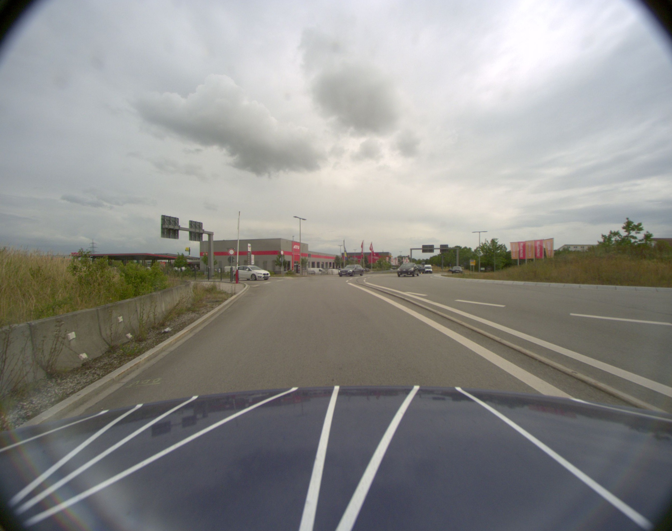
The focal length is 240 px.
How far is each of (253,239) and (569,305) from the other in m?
61.1

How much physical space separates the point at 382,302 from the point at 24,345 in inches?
338

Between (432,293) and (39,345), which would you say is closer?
(39,345)

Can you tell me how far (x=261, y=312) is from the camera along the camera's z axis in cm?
795

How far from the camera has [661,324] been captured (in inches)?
222

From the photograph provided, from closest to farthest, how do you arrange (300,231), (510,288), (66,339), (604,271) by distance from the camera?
(66,339) < (510,288) < (604,271) < (300,231)

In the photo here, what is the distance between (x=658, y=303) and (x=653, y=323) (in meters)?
3.69

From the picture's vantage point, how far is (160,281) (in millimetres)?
7630

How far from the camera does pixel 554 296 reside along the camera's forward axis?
31.8 feet

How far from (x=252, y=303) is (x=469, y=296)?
9.23 meters

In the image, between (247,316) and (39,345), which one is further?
(247,316)

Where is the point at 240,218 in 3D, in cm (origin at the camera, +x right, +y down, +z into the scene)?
(-793, -406, 1931)

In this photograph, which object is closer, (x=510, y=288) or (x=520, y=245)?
(x=510, y=288)

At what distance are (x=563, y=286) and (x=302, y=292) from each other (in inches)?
552

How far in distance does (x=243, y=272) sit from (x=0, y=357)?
2224 cm

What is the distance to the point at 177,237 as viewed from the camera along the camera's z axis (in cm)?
3315

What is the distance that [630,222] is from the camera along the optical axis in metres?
38.2

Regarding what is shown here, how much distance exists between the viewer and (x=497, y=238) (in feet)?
229

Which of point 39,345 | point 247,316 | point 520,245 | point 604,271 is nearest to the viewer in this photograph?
point 39,345

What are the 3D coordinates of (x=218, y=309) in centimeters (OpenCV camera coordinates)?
(-419, 144, 832)

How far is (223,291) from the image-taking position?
555 inches

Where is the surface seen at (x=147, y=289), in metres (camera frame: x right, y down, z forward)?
(-5.36, 0.60, 6.68)

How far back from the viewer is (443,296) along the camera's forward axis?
10.6 meters
